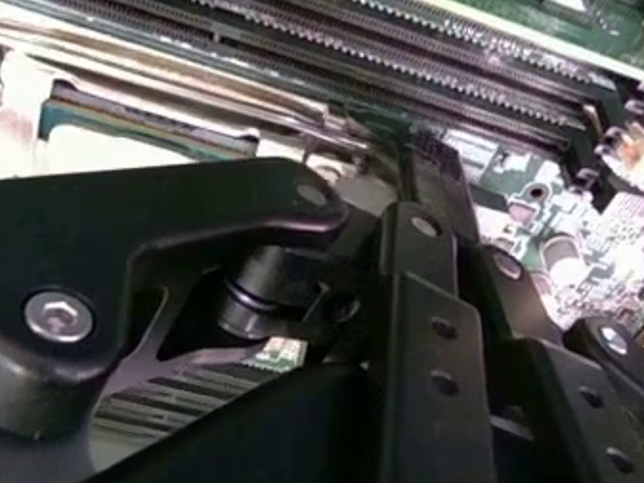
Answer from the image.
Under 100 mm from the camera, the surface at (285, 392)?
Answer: yes
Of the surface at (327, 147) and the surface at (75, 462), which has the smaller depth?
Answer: the surface at (75, 462)
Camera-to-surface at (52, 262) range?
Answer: 80 mm
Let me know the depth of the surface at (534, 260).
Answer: 172 mm
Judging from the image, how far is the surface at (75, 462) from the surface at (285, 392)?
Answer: 22 mm
